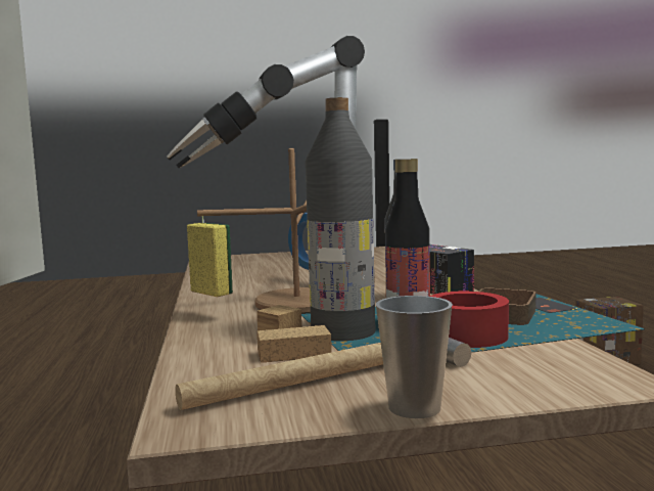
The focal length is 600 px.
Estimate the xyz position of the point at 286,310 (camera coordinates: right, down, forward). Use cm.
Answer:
(-5.3, 8.5, 78.1)

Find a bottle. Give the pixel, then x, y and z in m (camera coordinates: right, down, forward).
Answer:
(407, 237), at (0.105, -0.010, 0.783)

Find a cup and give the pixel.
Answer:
(414, 352)

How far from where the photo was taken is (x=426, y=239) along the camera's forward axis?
79.4 centimetres

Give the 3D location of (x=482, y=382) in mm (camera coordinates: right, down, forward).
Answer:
(162, 142, 622)

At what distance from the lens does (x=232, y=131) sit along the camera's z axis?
1.157 meters

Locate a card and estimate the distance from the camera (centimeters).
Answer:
(551,306), 91.8 centimeters

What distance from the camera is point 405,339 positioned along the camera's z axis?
523mm

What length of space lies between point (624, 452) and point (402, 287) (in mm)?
1438

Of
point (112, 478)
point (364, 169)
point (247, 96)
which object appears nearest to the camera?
point (364, 169)

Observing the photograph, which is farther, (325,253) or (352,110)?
(352,110)

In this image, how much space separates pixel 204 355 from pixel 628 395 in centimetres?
47.0

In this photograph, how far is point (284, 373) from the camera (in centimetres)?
60.8

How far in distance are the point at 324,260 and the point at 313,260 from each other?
0.021 meters

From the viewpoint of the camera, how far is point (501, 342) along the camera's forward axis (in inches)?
29.24

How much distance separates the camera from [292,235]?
967 mm

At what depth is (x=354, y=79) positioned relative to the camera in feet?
4.020

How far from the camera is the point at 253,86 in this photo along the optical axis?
3.820ft

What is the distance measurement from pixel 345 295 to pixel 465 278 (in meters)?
0.339

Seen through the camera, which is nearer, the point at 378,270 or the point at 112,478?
the point at 378,270
